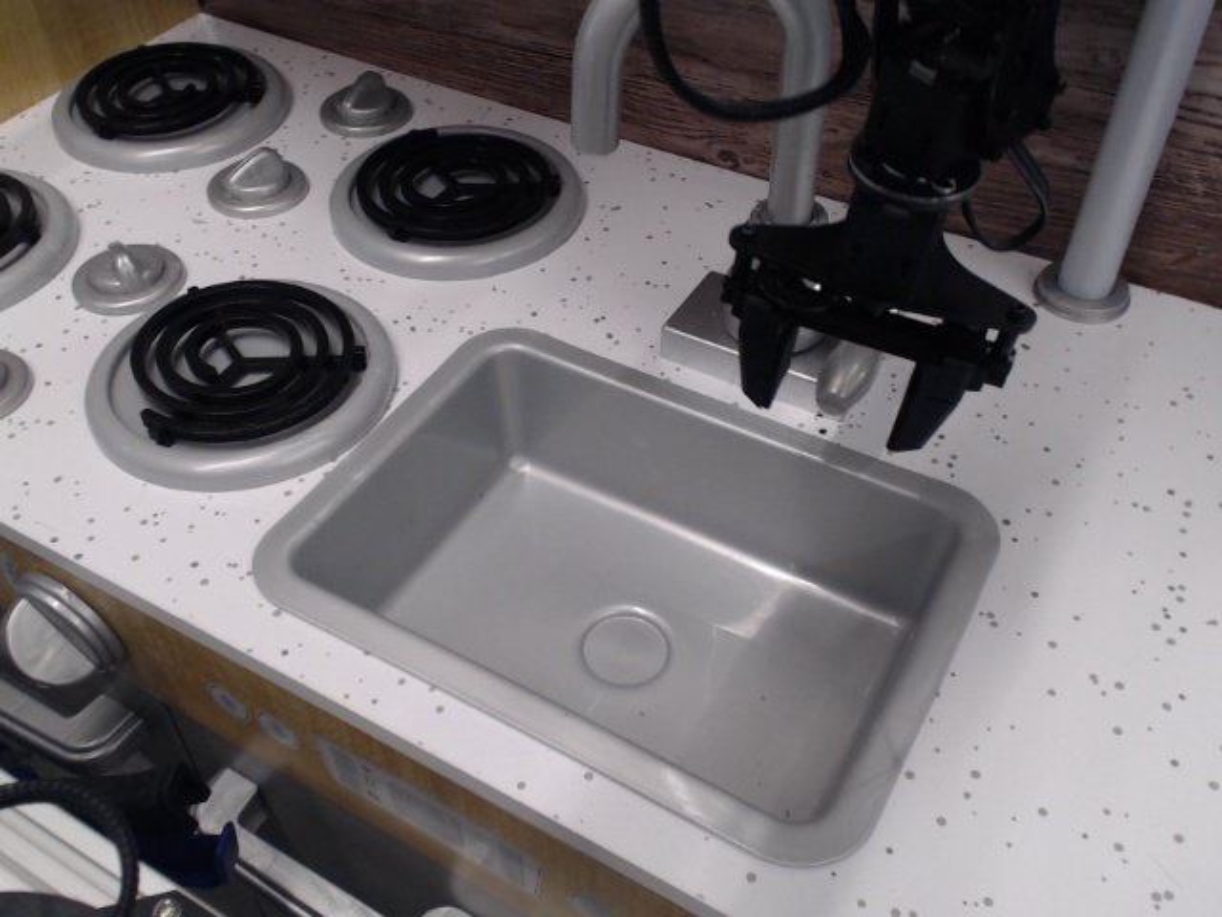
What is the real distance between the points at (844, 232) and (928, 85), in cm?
5.7
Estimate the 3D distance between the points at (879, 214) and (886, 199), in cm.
1.5
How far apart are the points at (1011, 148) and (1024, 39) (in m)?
0.04
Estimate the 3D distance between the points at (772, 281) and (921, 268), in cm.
5.4
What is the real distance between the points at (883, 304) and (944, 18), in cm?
11.4
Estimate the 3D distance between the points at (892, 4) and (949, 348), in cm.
11.3
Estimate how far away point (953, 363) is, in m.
0.38
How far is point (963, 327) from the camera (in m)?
0.39
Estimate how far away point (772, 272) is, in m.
0.40
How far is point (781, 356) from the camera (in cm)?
42.7
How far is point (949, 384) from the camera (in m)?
0.39
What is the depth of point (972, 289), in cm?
38.3
